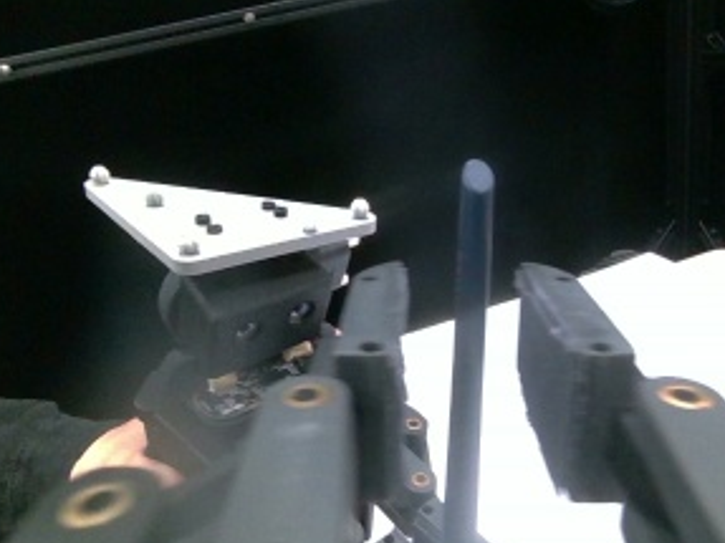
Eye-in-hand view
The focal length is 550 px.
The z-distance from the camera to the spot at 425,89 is 127.0 cm.
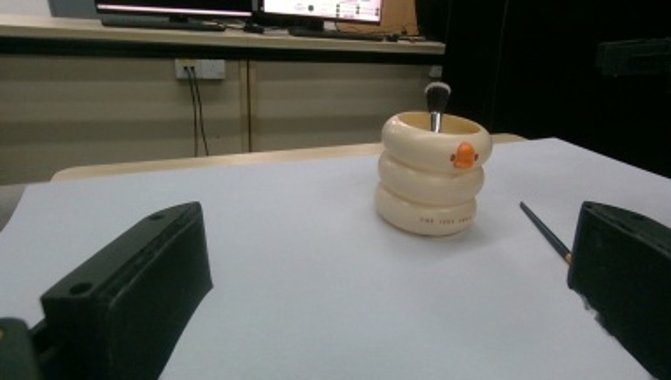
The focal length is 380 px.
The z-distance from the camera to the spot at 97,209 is 36.0 cm.
